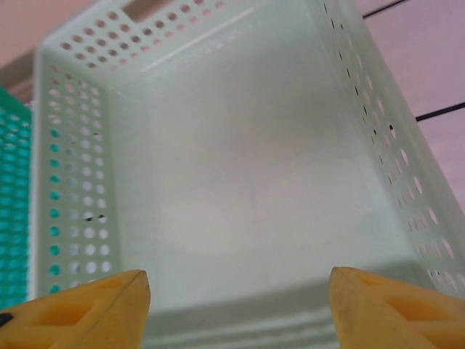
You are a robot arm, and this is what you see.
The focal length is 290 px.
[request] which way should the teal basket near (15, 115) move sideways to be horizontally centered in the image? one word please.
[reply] right
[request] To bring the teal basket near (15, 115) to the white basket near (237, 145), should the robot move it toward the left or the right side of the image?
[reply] right
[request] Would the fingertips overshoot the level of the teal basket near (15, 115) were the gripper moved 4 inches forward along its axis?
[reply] no
